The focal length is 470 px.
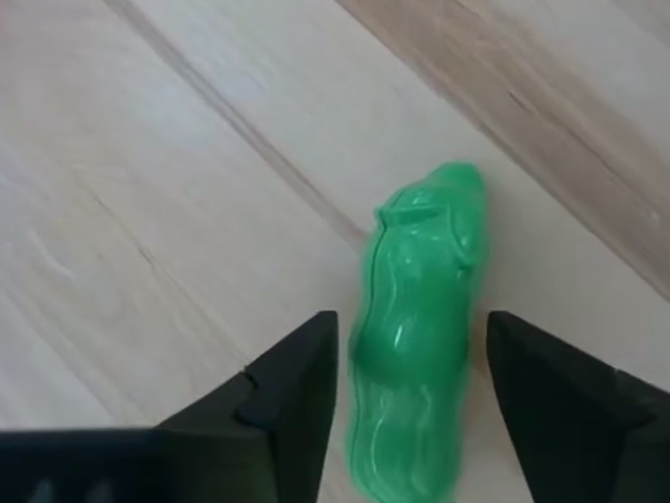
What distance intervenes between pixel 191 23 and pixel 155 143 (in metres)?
0.040

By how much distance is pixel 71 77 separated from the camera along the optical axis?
162 mm

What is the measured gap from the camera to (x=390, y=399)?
107 mm

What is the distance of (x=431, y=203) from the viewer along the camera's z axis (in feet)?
0.354

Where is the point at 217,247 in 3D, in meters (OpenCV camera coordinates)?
(-0.036, -0.001, 0.148)

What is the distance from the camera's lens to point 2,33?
0.551 ft

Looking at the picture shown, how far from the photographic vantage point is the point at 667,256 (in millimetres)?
115

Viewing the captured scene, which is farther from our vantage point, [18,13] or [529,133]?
[18,13]

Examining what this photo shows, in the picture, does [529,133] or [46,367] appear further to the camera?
[46,367]

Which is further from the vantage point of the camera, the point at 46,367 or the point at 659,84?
the point at 46,367

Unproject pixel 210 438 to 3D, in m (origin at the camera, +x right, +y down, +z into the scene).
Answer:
(-0.011, 0.017, 0.044)

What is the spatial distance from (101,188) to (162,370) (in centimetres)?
6.2

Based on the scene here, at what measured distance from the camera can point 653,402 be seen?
0.201 ft

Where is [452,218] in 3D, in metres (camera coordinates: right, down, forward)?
(0.027, -0.008, 0.107)

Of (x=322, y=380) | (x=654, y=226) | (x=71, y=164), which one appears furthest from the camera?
(x=71, y=164)

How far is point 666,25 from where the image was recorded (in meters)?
0.117

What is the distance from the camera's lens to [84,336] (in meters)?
0.160

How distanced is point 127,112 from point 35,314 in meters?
0.075

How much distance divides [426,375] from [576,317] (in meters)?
0.048

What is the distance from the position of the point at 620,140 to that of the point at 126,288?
154mm

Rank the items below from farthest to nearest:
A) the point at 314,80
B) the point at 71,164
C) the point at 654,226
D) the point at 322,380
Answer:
1. the point at 71,164
2. the point at 314,80
3. the point at 654,226
4. the point at 322,380

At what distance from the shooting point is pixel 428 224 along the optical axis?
107 mm
